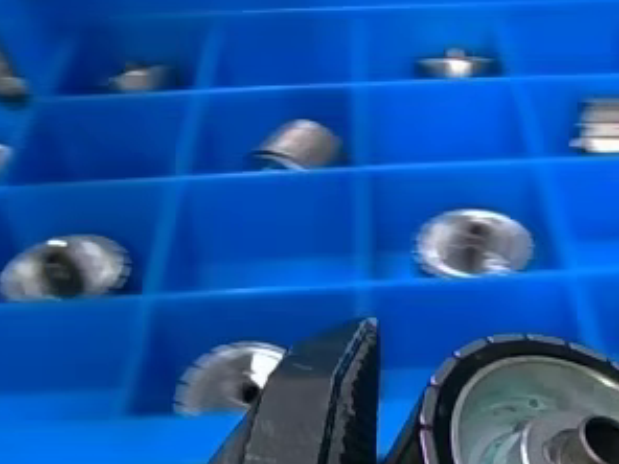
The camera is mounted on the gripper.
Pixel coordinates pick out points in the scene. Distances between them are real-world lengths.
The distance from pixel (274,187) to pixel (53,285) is 0.07 metres.
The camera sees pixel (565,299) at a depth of 0.21 metres.
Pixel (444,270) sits 0.23 metres from the camera.
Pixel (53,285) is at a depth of 0.24 metres.
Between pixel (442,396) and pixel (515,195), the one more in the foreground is pixel (442,396).
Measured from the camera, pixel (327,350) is 0.09 metres away.
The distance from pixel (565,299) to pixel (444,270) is 0.04 metres.
